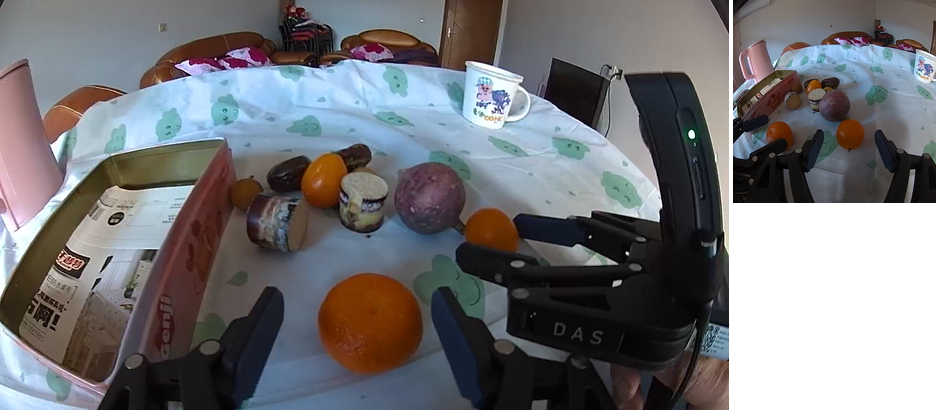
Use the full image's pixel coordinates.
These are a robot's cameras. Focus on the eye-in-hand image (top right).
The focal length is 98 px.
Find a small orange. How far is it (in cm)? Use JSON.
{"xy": [850, 134], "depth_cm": 11.1}
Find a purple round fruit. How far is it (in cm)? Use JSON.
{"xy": [834, 105], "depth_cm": 12.7}
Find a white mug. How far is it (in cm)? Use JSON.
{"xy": [925, 66], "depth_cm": 21.5}
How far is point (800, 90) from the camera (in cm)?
22.2
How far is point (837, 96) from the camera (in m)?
0.130
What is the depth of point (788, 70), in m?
0.243
